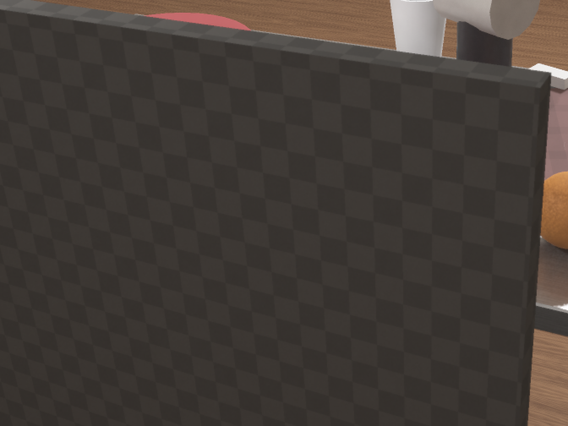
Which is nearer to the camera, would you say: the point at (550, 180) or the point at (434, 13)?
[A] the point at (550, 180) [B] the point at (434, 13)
[A] the point at (550, 180)
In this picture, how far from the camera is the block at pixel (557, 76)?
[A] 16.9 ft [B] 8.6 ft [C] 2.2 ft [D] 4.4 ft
[D] 4.4 ft
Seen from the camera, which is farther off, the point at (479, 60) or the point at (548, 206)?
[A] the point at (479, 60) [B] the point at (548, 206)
[A] the point at (479, 60)
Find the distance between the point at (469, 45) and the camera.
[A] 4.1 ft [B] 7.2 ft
[A] 4.1 ft
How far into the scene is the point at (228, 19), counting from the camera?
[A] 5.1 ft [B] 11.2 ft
[A] 5.1 ft
